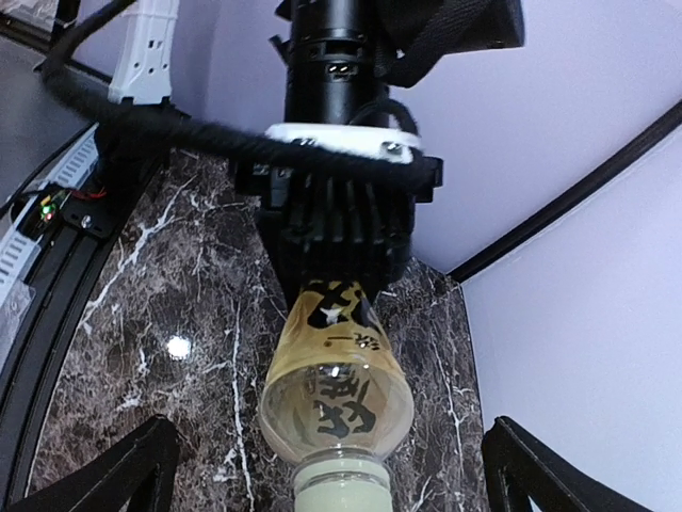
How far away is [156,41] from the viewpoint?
304 millimetres

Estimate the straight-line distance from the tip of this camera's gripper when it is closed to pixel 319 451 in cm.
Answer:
1.5

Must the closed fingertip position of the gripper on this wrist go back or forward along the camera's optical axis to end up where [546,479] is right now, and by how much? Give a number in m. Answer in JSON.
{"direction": "back", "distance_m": 0.033}

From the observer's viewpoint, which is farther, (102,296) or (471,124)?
(471,124)

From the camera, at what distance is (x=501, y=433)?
85 millimetres

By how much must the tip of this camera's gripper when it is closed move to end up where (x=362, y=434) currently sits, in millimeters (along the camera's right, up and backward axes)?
(10, -6, -15)

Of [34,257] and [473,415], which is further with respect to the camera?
[473,415]

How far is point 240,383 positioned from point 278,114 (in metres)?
0.443

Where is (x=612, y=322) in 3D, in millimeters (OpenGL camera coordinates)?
(515, -120, -525)

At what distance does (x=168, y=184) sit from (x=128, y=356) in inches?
10.41

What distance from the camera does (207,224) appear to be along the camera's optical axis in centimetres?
50.5

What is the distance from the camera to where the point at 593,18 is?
0.401 meters

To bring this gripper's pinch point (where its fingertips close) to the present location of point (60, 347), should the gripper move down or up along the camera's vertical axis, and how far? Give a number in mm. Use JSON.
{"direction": "down", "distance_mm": 42}

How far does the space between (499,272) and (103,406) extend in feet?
2.688

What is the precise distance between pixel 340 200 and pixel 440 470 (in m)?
0.586

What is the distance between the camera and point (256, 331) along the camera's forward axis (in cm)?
46.3

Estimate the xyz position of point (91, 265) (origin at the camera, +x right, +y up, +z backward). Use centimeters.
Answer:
(-28.2, -1.0, -36.5)

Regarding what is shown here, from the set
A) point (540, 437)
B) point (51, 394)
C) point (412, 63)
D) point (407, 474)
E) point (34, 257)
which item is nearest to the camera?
point (412, 63)

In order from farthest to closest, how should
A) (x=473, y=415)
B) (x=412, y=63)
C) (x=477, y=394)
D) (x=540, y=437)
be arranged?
(x=477, y=394)
(x=473, y=415)
(x=540, y=437)
(x=412, y=63)

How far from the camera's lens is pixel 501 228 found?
78.4 centimetres

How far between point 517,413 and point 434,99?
0.606 m

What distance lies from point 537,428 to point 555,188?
19.64 inches

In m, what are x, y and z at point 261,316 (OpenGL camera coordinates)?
(-0.093, -0.080, -0.482)

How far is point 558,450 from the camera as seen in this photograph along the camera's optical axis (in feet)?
1.649

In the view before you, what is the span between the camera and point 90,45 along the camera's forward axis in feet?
1.600

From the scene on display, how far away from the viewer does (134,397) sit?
32.6 centimetres

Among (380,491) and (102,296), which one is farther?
(102,296)
